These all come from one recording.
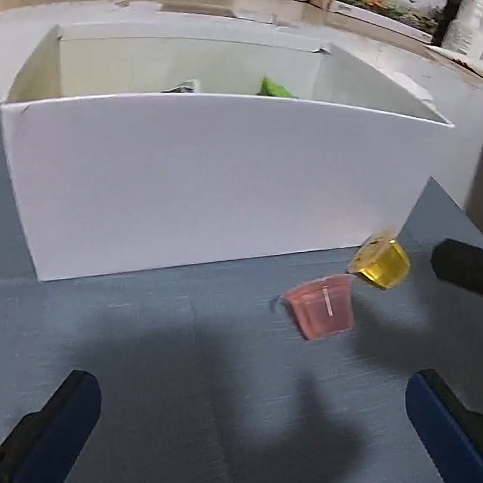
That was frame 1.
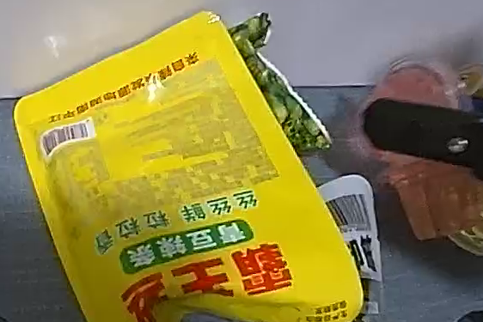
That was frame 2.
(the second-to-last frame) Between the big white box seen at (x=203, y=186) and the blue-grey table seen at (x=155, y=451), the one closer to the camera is the blue-grey table.
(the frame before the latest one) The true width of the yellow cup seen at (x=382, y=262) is 4.0cm.
